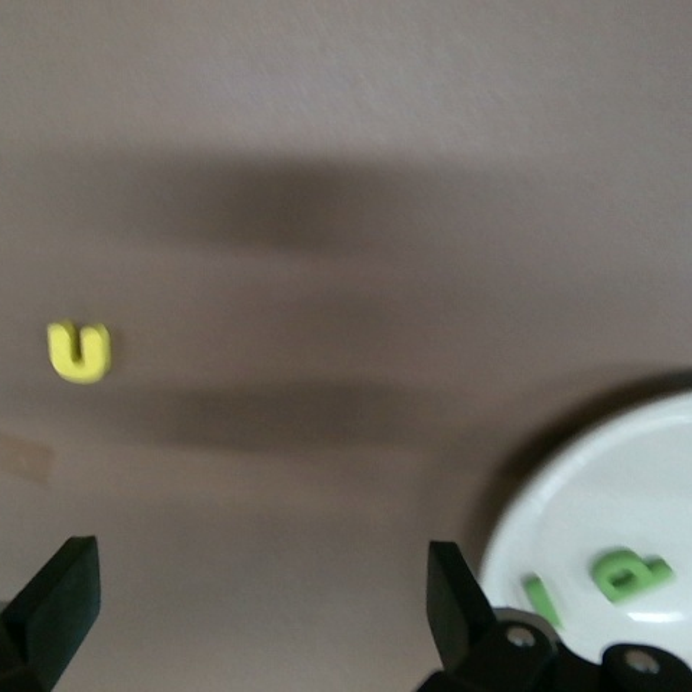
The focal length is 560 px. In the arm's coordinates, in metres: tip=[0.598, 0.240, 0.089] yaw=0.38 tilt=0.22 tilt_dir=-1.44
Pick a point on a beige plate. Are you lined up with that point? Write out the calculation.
Beige plate: at (662, 475)
Going straight down, the gripper lands at: (290, 412)
Error right in the image ≈ 0.169 m
Error up in the image ≈ -0.028 m
Image right, in the arm's axes = (cos(yaw), sin(yaw)) = (cos(0.38), sin(0.38)) = (0.929, 0.371)
Image up, in the arm's axes = (-sin(yaw), cos(yaw)) = (-0.371, 0.929)
Move = error right × image right + error up × image up = 0.169 × (0.929, 0.371) + (-0.028) × (-0.371, 0.929) = (0.167, 0.037) m
Target = tip + move = (0.598, 0.240) + (0.167, 0.037) = (0.765, 0.277) m
Distance to move = √(0.167² + 0.037²) = 0.171 m
Lined up (within 0.02 m)? 0.171 ≥ 0.02, so no
